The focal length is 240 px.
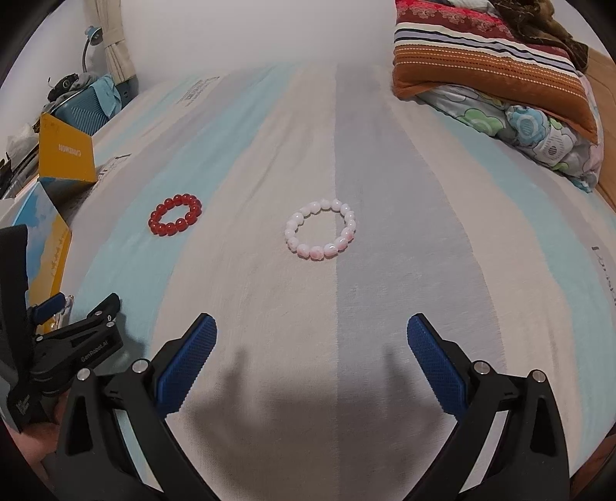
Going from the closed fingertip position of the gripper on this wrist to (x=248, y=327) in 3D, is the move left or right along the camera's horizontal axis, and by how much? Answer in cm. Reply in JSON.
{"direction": "left", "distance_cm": 5.1}

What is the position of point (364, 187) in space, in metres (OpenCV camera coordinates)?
(0.061, -0.077, 0.276)

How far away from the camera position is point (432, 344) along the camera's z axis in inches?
3.35

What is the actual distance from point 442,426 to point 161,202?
1.276ft

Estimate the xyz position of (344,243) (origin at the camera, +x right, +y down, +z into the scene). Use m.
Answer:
(0.027, -0.007, 0.209)

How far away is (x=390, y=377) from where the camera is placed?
0.14 meters

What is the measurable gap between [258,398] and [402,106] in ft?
2.27

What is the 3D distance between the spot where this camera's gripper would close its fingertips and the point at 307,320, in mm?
47

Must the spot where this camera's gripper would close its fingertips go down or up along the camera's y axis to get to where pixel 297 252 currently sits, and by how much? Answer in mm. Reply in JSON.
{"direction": "up", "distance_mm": 36}

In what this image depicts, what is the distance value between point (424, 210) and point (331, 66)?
2.739 feet

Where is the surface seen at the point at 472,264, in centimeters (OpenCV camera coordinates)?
(16.0, 1.3, 20.3)

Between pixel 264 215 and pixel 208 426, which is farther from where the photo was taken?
pixel 264 215

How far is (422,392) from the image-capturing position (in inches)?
5.33

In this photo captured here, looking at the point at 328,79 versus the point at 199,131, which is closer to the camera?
the point at 199,131

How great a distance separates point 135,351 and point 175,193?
0.22m

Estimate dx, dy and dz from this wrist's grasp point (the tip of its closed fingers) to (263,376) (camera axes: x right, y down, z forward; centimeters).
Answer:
(-3.6, 5.0, 1.7)

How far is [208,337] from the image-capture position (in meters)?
0.10

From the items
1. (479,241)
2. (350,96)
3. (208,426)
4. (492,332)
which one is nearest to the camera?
(208,426)

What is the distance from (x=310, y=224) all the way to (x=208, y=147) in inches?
11.13

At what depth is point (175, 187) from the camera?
293mm

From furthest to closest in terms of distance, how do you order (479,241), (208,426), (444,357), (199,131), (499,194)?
(199,131), (499,194), (479,241), (208,426), (444,357)

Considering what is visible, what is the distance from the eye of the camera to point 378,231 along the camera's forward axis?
0.23 metres

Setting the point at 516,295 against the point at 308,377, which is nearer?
the point at 308,377

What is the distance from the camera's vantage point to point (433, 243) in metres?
0.22

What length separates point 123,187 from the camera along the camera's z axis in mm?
308

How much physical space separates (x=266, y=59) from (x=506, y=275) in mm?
1129

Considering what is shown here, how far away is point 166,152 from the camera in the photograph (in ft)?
1.24
